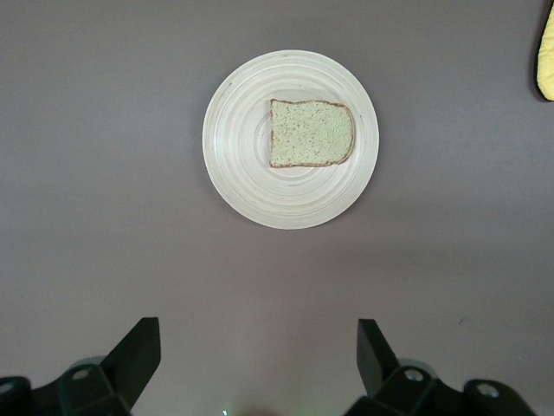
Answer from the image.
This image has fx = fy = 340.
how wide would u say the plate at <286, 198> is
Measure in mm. 299
